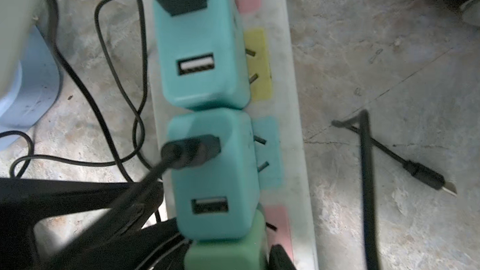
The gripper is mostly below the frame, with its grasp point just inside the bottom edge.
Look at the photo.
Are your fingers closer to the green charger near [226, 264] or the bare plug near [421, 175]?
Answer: the green charger
